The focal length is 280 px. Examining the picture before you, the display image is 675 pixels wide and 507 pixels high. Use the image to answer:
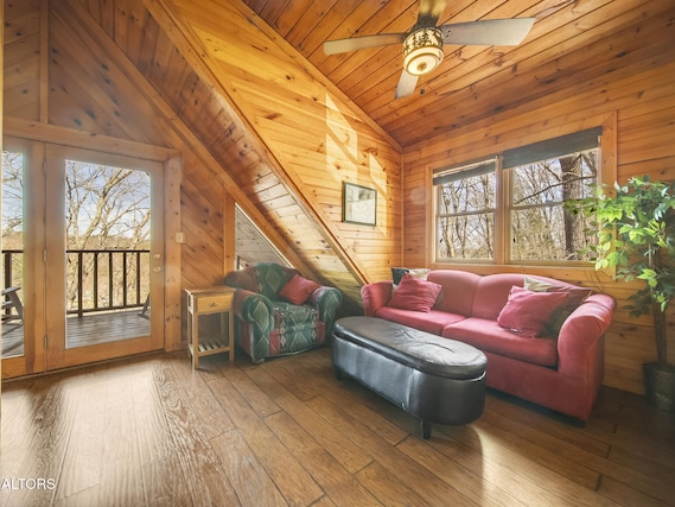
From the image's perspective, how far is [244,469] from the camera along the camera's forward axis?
135 cm

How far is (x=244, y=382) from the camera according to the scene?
2.25 m

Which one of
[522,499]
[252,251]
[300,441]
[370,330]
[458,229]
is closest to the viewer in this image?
[522,499]

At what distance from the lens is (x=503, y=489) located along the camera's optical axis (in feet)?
4.24

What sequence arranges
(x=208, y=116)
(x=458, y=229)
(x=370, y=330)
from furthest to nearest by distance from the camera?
1. (x=458, y=229)
2. (x=208, y=116)
3. (x=370, y=330)

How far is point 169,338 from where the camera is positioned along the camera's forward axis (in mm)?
2876

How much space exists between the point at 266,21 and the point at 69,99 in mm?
1933

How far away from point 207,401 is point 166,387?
1.50ft

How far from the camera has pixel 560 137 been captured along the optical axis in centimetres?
255

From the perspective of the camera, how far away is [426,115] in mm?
3115

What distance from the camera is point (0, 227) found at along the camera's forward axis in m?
1.36

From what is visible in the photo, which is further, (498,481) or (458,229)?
(458,229)

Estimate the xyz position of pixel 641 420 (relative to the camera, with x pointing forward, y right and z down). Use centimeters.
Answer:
(185, 193, 106)

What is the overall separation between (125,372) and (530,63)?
430 cm

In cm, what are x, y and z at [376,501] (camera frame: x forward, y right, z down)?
(120, 16, 106)

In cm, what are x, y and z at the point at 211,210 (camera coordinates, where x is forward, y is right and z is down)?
(319, -147, -50)

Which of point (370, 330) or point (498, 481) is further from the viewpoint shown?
point (370, 330)

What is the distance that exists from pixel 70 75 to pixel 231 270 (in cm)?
235

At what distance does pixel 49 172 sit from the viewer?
7.70ft

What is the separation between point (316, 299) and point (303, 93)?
2112 millimetres

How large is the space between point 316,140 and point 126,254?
3.19m

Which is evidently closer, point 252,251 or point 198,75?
point 198,75

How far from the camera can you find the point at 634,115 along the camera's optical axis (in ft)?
7.32
